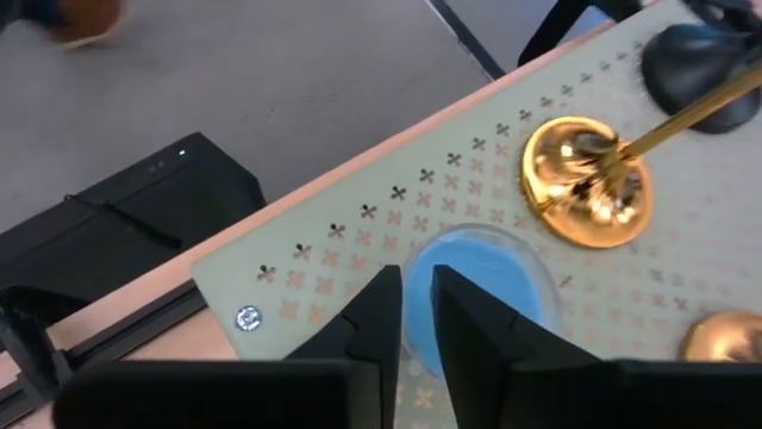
From the camera's view, if a tape measure were pulled out from the gold stem at (736, 87) to reach the gripper, which way would it extend, right or left?
Answer: Left.
Is the gold stem at (736, 87) in the direction the gripper goes when it moves right in the camera image?
Answer: Yes.
If the camera pans right, will the gold candle stick holder at (586, 179) drift toward the middle of the frame?
Answer: Yes.
